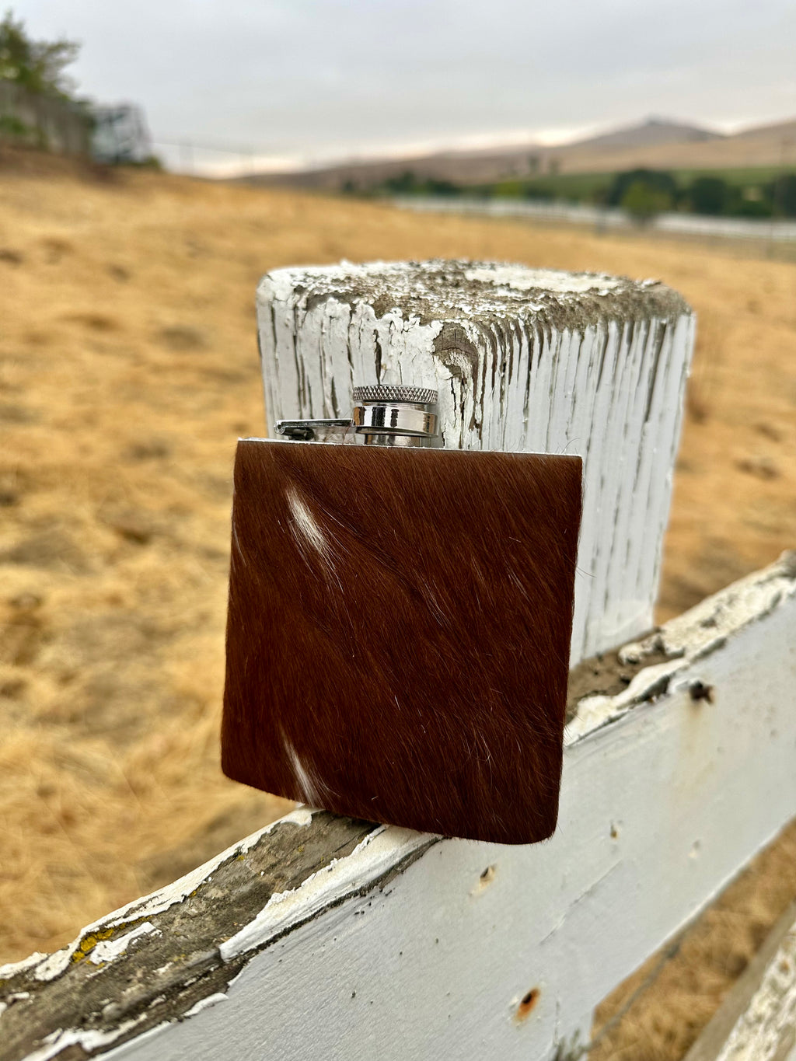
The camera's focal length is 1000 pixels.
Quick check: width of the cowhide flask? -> approx. 9.2 centimetres
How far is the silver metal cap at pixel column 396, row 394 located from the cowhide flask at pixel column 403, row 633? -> approx. 6.2 centimetres
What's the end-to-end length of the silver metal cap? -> approx. 2.2 centimetres
